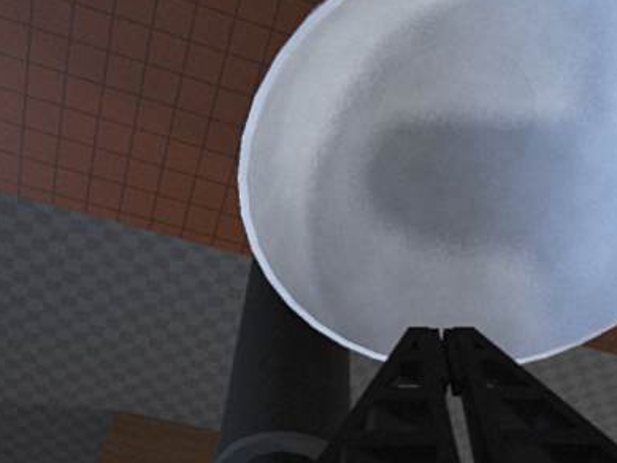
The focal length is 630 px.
Prompt: Is the bowl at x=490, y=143 leftward or rightward of the gripper?
Response: Right.

Prompt: Is point x=48, y=191 leftward or rightward of the gripper?
Response: Left.

Prompt: Is point x=199, y=205 leftward or rightward of the gripper?
Response: Left.

Prompt: Is point x=511, y=3 leftward or rightward of the gripper?
Response: Right.

Prompt: Suppose you drive the end effector forward by 100 mm. Would you still come up short of point x=48, y=191? Return a boolean.
Response: True

Prompt: Along the line the hand is pointing, how far ahead of the fingertips does the bowl lie?
Response: 153 mm.

Prompt: Guess how far point x=511, y=3 is from the lens.
Response: 244 mm.

